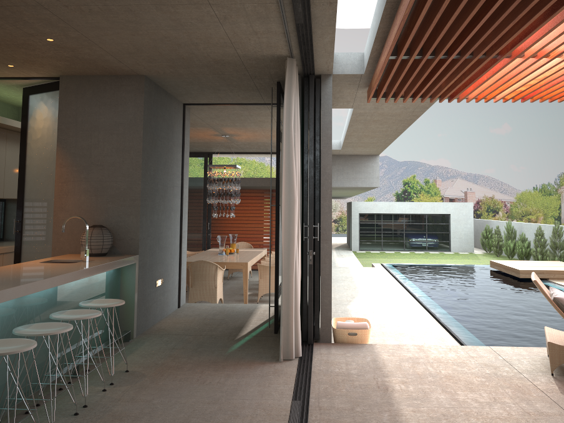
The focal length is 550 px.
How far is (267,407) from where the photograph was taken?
164 inches

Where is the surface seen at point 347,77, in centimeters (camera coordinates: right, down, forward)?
(76, -155, 627)

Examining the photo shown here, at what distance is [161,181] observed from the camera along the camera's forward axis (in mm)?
7055

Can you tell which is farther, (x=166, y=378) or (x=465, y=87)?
(x=465, y=87)

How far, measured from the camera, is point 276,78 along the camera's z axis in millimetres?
6382

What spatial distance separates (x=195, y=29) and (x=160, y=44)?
2.03ft

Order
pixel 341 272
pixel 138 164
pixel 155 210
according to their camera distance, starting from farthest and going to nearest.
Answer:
1. pixel 341 272
2. pixel 155 210
3. pixel 138 164

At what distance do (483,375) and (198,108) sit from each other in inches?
217

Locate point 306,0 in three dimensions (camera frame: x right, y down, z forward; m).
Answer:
(0.18, -1.50, 3.82)

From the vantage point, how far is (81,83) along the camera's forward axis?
20.8 feet

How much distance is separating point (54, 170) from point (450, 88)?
4739mm

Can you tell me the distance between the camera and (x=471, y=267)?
54.3 ft

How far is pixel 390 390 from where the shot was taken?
4.60 m

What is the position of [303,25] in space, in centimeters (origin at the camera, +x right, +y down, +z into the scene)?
(17, -149, 431)

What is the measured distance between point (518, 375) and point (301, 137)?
3177 mm

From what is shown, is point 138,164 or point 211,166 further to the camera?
point 211,166

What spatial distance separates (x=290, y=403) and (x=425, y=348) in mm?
2210

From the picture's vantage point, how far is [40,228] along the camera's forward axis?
6.76m

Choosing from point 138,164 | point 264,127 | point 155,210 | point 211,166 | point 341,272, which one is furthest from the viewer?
point 341,272

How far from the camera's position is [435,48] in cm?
476

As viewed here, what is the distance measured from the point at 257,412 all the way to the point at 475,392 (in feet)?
5.86

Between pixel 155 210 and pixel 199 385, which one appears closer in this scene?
pixel 199 385

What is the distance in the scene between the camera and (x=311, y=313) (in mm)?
5978
